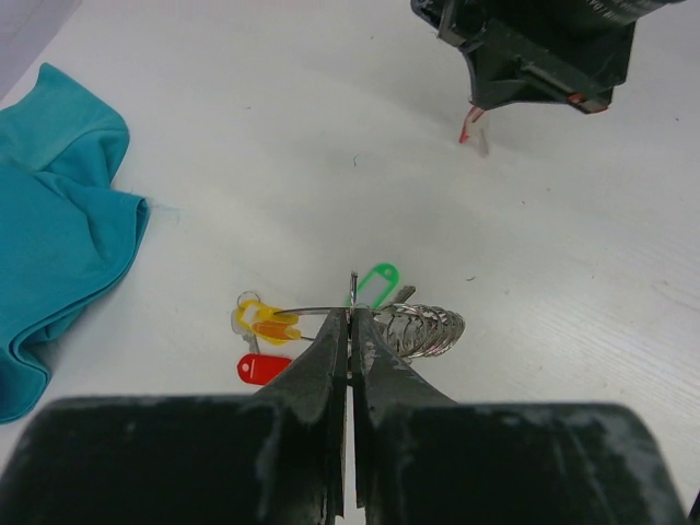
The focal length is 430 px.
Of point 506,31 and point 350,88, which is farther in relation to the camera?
point 350,88

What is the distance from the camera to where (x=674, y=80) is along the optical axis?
321mm

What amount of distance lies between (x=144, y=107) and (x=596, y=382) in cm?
45.1

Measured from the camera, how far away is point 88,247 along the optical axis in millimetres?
354

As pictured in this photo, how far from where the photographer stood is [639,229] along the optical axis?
0.296 metres

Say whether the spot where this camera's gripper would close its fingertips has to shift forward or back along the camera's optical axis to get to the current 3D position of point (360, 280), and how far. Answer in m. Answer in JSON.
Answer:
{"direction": "forward", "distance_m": 0.175}

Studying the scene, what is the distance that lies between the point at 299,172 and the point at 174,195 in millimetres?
116

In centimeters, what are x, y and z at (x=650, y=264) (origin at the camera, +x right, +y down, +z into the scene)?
(20.1, 0.2, 28.9)

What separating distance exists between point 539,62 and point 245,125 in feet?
0.922

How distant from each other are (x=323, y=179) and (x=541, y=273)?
18.4 cm

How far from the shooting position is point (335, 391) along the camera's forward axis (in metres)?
0.080

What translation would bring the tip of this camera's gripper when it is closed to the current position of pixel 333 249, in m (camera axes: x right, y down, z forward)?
(-0.016, -0.028, 0.186)

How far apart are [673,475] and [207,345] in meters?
0.324

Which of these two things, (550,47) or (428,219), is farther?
(428,219)

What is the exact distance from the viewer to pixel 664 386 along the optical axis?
268 millimetres

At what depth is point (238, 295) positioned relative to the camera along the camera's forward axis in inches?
13.34

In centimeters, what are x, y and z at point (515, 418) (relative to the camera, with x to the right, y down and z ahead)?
(1.2, 1.2, 3.2)

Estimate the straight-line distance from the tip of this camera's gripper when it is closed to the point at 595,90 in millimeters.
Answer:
139

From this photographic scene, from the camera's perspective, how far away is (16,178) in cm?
36.8

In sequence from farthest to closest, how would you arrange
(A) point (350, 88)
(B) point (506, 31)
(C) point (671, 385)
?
(A) point (350, 88) → (C) point (671, 385) → (B) point (506, 31)

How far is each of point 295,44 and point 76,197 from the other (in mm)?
244

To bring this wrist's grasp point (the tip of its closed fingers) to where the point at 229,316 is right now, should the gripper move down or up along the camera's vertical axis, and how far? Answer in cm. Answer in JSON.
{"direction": "down", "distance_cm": 2.4}

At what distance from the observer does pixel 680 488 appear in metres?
0.253

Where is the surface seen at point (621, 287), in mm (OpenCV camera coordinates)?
(181, 17, 288)

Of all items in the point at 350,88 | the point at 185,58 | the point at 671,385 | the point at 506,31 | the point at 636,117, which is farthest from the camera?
the point at 185,58

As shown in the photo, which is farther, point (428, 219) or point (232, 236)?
point (232, 236)

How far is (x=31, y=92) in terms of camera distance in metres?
0.442
